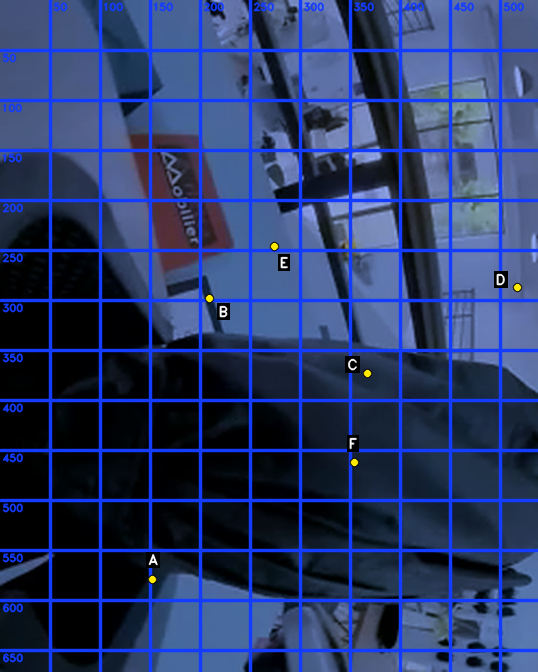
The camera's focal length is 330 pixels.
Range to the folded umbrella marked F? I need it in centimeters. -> About 7.6cm from the camera.
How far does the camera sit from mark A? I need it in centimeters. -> Maybe 8.2cm.
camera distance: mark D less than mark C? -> no
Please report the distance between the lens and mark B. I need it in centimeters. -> The depth is 49.5cm.
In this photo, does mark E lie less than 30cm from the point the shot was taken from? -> no
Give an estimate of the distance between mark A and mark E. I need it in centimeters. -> 62.9cm
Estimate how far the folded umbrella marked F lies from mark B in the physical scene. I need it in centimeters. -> Roughly 44.1cm in a straight line.
